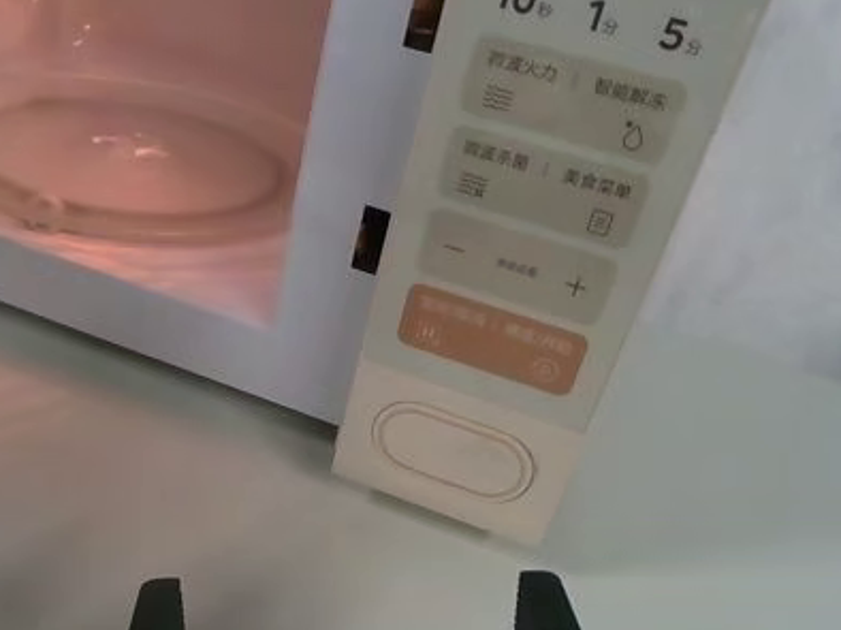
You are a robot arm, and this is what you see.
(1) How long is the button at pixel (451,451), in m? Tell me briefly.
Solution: 0.058 m.
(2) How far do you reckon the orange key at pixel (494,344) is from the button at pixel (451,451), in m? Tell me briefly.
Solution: Straight line: 0.045 m.
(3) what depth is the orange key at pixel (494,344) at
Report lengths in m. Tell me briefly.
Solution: Estimated at 0.274 m.
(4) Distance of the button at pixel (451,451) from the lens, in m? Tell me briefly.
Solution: Roughly 0.296 m from the viewpoint.
